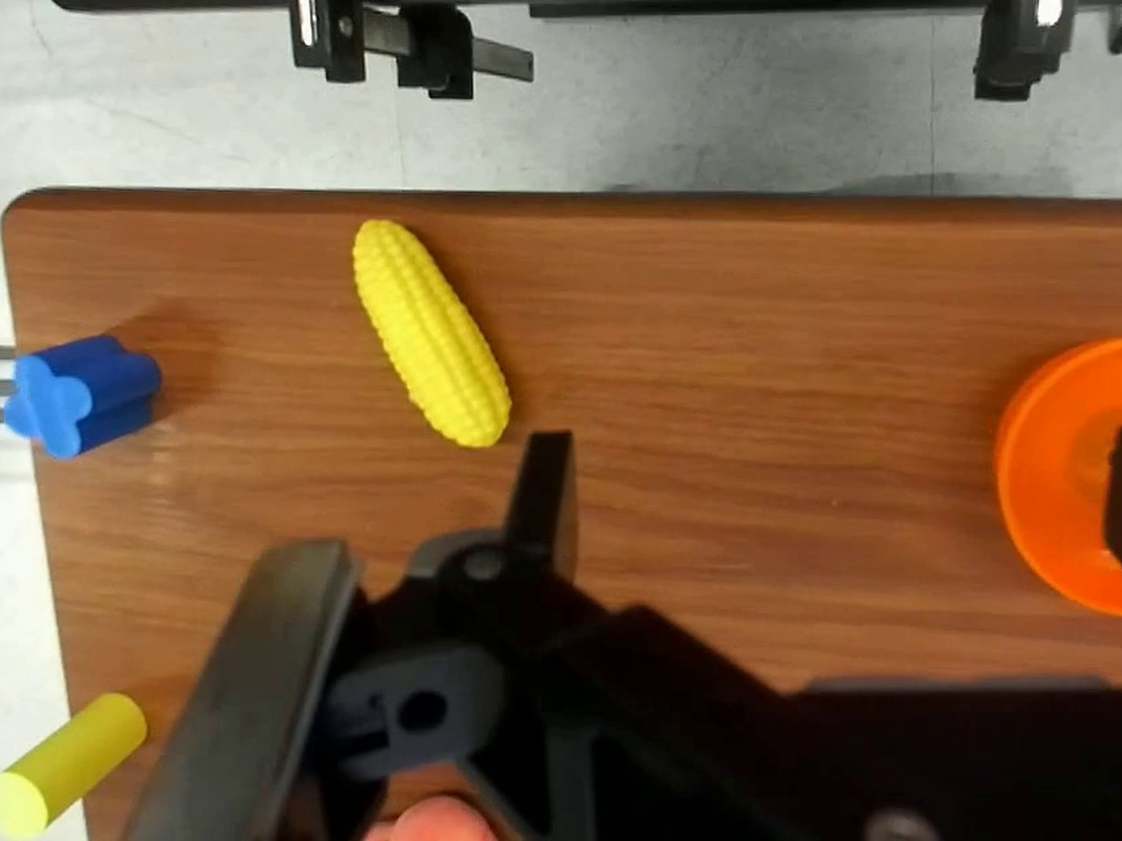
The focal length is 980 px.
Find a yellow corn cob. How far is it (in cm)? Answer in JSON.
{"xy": [432, 334], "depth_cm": 35.0}
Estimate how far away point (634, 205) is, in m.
0.36
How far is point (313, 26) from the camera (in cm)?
37.4
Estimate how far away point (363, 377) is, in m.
0.39
